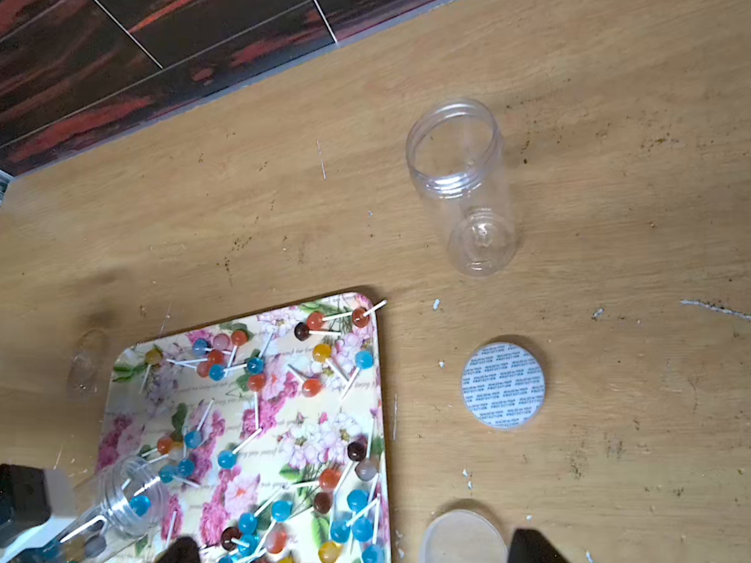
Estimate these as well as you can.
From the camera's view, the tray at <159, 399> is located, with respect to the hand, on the left.
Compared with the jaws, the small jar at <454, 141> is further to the right in the image.
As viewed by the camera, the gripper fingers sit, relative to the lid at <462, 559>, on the left.
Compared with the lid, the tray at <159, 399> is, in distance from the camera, farther.
